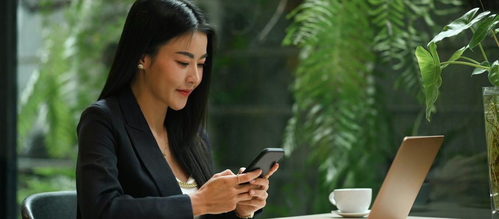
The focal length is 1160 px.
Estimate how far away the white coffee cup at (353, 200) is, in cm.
270.2
